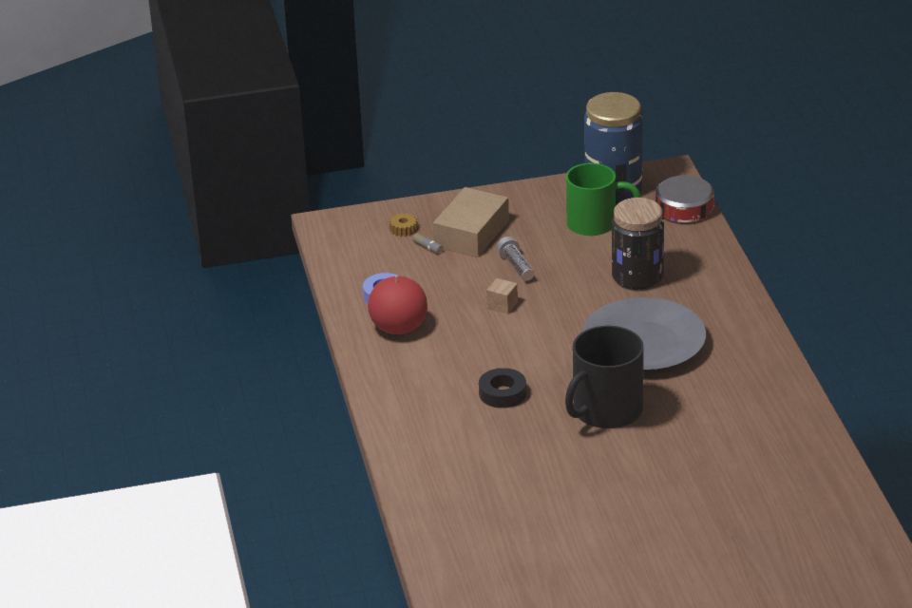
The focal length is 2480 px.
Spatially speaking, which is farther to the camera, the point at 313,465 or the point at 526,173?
the point at 526,173

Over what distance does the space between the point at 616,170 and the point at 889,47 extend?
7.823 ft

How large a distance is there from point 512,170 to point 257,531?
4.241ft

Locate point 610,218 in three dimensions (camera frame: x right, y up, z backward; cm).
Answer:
(22.4, 12.5, -358.9)

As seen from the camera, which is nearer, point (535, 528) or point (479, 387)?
point (535, 528)

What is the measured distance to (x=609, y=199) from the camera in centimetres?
356.9

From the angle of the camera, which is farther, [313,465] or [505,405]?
[313,465]

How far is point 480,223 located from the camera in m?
3.552

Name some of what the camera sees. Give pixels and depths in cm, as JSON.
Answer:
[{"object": "mug", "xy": [606, 377], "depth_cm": 317.4}, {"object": "bolt", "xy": [515, 256], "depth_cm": 351.2}]

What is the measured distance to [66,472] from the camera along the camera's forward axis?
15.218 feet

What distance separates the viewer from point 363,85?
577.8cm

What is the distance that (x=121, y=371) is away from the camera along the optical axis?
4892 mm

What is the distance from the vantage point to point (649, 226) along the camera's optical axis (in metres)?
3.416

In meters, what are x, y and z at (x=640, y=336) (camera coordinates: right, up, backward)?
(0.252, -0.045, -3.378)

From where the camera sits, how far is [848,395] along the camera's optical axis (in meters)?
4.744

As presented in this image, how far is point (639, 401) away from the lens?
322.6cm

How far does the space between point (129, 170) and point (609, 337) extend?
2466 millimetres

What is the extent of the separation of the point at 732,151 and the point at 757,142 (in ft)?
0.226
